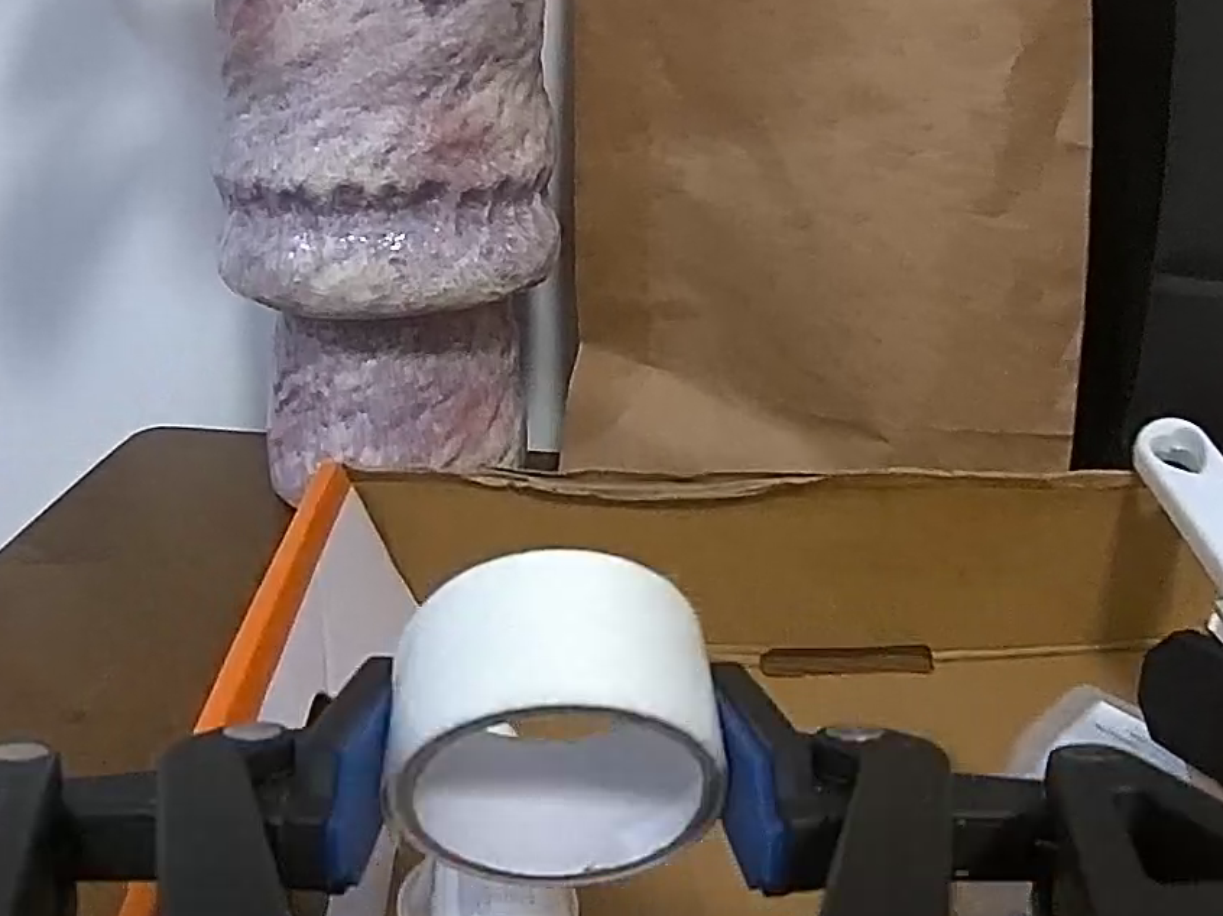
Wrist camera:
> When you look at this picture and think about how far things are from the camera, which would you say is nearer, the white tape roll seen at 591,639 or the box seen at 944,606?
Looking at the white tape roll seen at 591,639 and the box seen at 944,606, what sits nearer the lens is the white tape roll.
> Any idea how wide the white tape roll seen at 591,639 is?
The true width of the white tape roll seen at 591,639 is 3.9 centimetres.
> Estimate the distance from the camera to the brown paper bag.
Looking through the camera, the brown paper bag is about 38.1 centimetres away.
> Between the brown paper bag seen at 833,117 and the box seen at 944,606, how far is it?
The segment joining the box seen at 944,606 and the brown paper bag seen at 833,117 has a length of 18.1 centimetres.
